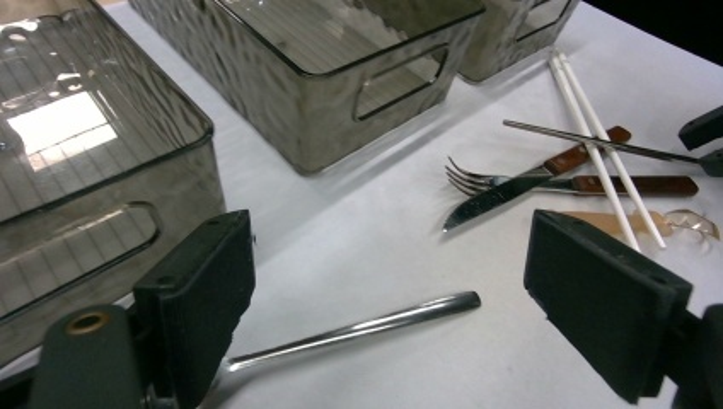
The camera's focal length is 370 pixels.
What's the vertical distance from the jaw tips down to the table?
roughly 3.6 in

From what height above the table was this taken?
roughly 7.3 in

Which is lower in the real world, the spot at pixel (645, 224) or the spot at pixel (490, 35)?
the spot at pixel (645, 224)

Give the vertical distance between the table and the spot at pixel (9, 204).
roughly 0.0 in

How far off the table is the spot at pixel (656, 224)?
roughly 0.6 in

